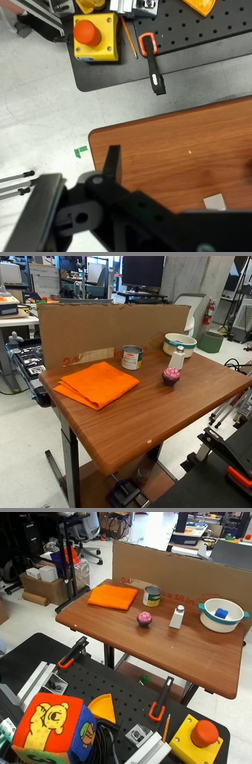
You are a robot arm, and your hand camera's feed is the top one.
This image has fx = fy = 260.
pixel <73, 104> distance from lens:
131.6 centimetres
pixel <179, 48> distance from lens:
47.5 centimetres
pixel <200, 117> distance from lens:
47.0 centimetres
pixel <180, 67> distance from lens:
49.0 centimetres
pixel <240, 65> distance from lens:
113.2 centimetres
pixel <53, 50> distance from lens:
130.0 centimetres
